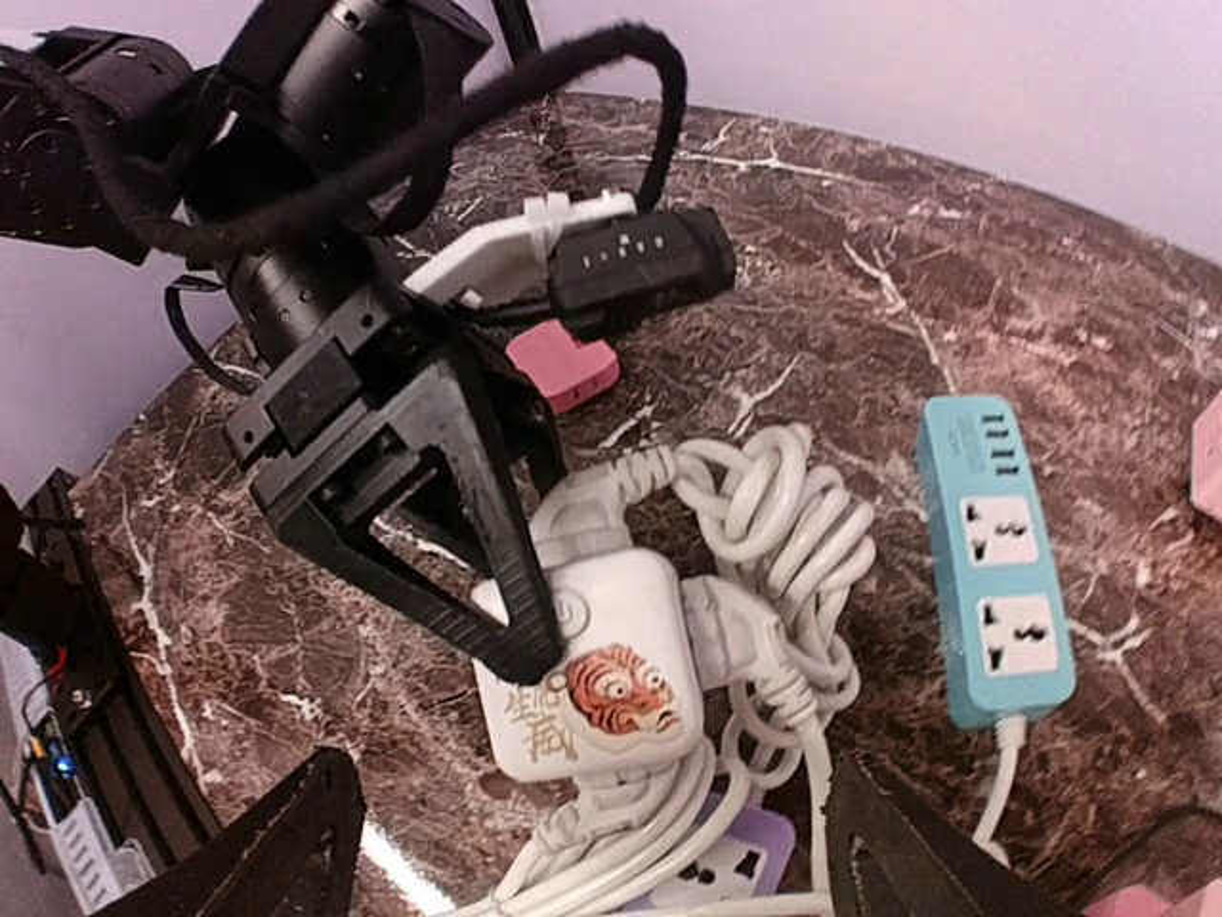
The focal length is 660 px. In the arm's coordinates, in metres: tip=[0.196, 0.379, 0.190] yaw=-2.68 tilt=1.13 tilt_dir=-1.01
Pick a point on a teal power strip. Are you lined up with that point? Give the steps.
Teal power strip: pixel (1007, 644)
Going straight down, the gripper lands at: (666, 844)
Gap right in the picture ≈ 0.138 m
Gap up in the picture ≈ 0.061 m
Picture right, in the arm's axes = (cos(yaw), sin(yaw)) = (cos(-2.68), sin(-2.68)) = (-0.895, -0.445)
Picture up, in the arm's axes = (-sin(yaw), cos(yaw)) = (0.445, -0.895)
Move = gap right * picture right + gap up * picture up = 0.138 * (-0.895, -0.445) + 0.061 * (0.445, -0.895) = (-0.096, -0.116) m
Target = tip + move = (0.196, 0.379) + (-0.096, -0.116) = (0.100, 0.263) m
Distance to move = sqrt((-0.096)^2 + (-0.116)^2) = 0.151 m
Lined up (within 0.02 m)? 0.151 >= 0.02, so no
